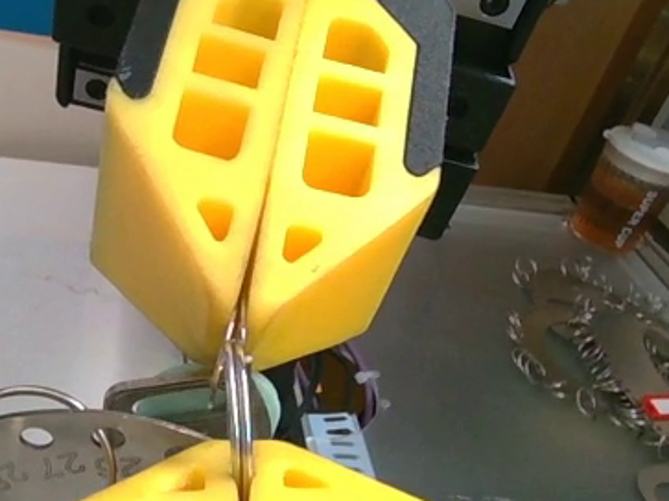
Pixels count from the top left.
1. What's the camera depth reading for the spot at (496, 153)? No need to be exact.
About 1107 millimeters.
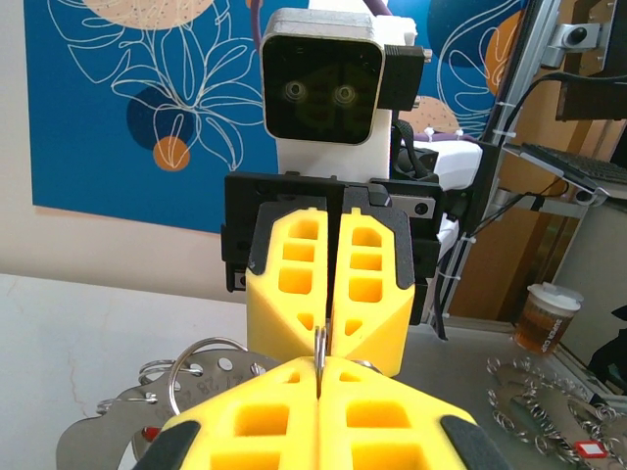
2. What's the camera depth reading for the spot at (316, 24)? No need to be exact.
About 128 millimeters.
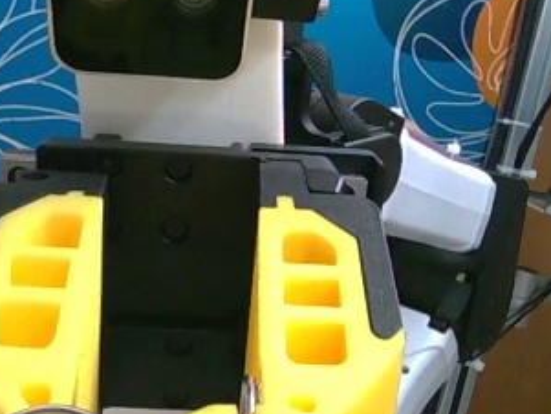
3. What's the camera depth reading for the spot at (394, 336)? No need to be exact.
About 127 millimeters.
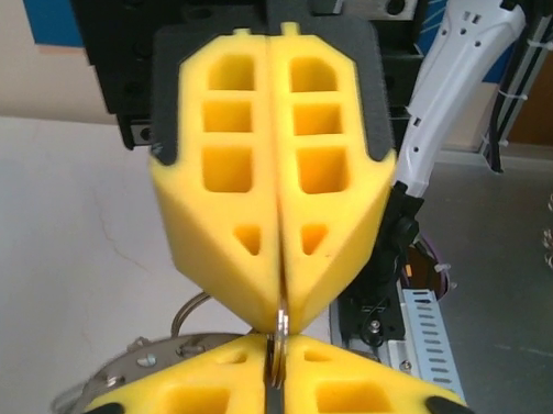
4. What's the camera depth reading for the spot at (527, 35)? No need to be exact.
About 630 millimeters.
